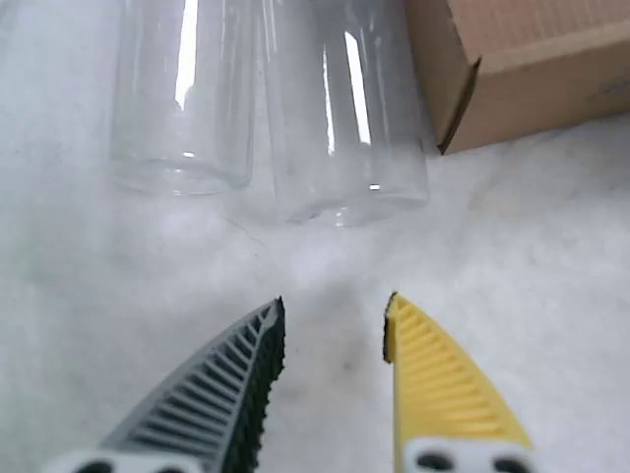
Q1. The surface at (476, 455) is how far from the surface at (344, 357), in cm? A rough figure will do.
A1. It comes to 11 cm.

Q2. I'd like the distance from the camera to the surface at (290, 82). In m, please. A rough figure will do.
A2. The camera is 0.18 m from the surface at (290, 82).

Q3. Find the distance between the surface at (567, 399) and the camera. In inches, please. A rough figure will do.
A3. It's about 7 in away.

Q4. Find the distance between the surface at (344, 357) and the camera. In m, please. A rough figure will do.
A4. 0.19 m, roughly.

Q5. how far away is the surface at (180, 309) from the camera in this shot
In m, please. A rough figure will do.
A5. Depth: 0.20 m.

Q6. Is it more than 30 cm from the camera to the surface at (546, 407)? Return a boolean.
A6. False

